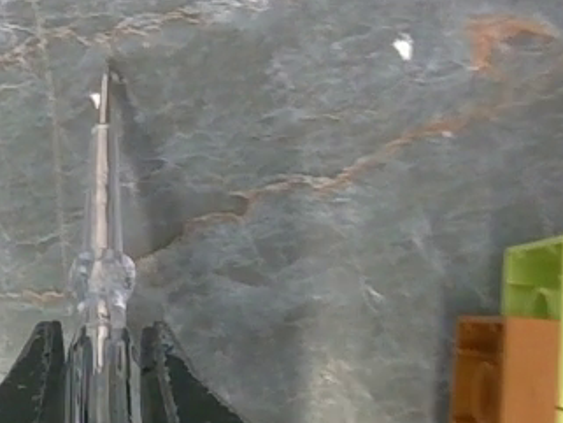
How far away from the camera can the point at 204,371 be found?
0.573 feet

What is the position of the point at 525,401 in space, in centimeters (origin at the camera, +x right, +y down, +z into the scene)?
(4.3, 3.4, 14.7)

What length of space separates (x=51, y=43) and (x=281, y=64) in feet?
0.185

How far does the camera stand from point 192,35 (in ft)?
0.607

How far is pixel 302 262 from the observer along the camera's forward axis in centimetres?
17.9

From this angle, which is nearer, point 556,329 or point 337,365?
point 556,329

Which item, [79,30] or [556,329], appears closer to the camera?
[556,329]

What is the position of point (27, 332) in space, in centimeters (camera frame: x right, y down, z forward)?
(-6.1, 2.9, 17.3)

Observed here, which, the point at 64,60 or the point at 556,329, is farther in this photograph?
the point at 64,60

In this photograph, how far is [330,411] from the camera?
17.5cm

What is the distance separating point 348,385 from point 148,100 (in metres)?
0.081

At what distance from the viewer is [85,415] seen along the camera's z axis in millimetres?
108

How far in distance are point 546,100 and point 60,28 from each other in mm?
114

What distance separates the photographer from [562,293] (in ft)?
0.495

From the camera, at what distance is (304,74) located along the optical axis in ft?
0.607

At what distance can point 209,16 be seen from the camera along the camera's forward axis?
0.609ft

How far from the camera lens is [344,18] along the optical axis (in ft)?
0.615

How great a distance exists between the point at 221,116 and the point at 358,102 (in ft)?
0.103

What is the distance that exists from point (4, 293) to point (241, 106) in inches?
2.85

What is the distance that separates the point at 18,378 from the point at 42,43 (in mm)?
104

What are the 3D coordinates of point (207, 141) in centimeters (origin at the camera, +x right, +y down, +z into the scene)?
(-1.8, -1.7, 18.2)
